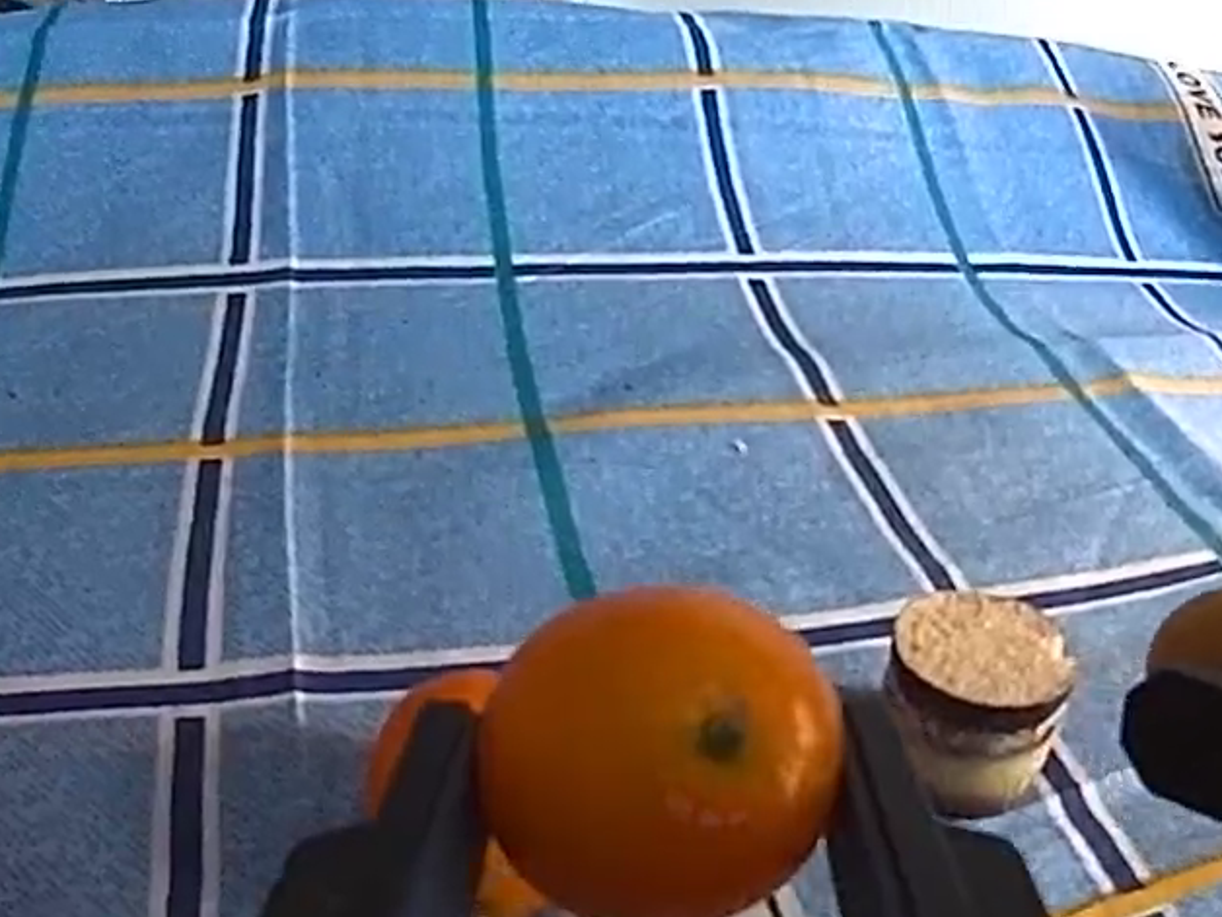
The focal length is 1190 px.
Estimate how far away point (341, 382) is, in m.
0.295
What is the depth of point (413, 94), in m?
0.372
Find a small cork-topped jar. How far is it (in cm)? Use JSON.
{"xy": [983, 670], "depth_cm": 19.1}
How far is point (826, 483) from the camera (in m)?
0.283
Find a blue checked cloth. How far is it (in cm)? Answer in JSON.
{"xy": [183, 372], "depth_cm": 29.2}
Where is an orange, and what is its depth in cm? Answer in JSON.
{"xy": [660, 733], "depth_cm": 9.8}
